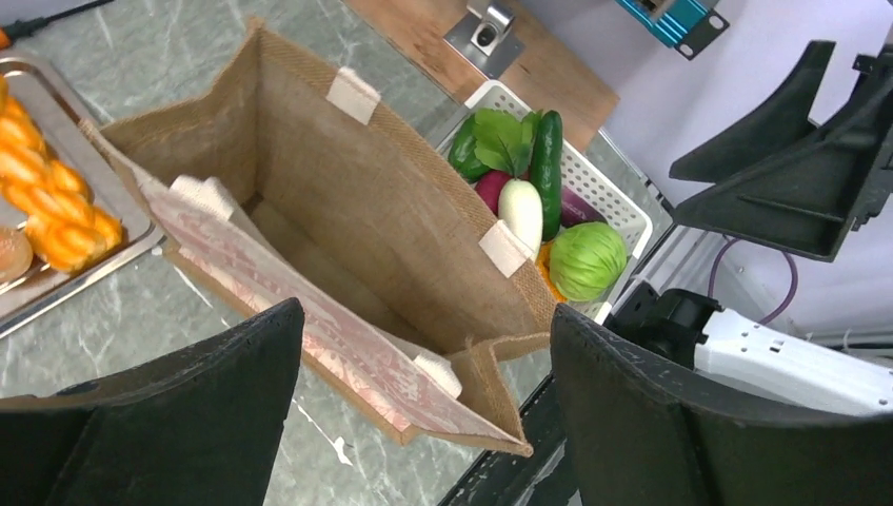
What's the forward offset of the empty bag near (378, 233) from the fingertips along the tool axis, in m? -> about 0.227 m
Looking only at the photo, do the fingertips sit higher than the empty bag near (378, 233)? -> no
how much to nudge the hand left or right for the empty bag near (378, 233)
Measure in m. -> left 0.064 m
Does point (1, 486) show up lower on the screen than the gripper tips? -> yes
